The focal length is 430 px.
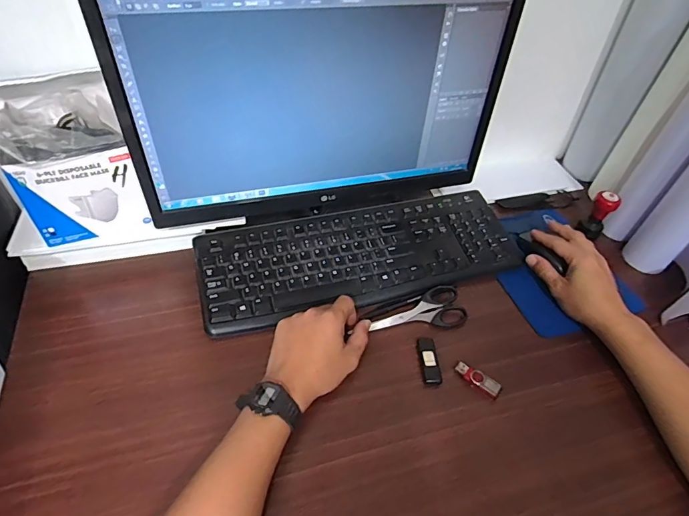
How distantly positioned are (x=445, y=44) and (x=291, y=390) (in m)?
0.412

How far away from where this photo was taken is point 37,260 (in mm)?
575

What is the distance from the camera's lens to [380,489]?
1.368 feet

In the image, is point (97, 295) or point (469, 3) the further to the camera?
point (97, 295)

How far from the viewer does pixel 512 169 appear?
939 mm

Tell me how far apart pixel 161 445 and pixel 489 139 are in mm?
859

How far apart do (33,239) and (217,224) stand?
0.745 feet

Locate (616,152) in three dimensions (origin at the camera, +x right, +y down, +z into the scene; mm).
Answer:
(460, -179, 729)

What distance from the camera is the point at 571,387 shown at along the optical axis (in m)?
0.510

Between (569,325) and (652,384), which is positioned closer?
(652,384)

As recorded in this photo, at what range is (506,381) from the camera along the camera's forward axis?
50.0cm

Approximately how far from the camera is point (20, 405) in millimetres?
454

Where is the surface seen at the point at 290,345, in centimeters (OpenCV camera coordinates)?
(-5.9, 9.4, 46.3)

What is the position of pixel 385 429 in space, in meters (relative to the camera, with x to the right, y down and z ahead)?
(0.043, 0.182, 0.456)

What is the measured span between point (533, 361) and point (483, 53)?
0.375 metres

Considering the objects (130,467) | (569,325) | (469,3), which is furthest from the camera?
(569,325)

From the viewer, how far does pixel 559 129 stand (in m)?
0.823

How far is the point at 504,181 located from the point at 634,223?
32.9cm

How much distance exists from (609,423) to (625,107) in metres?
0.497

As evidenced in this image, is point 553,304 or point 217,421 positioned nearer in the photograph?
point 217,421

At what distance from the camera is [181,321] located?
0.543m

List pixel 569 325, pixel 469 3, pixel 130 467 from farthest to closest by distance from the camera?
pixel 569 325, pixel 469 3, pixel 130 467

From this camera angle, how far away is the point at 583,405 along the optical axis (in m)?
0.497
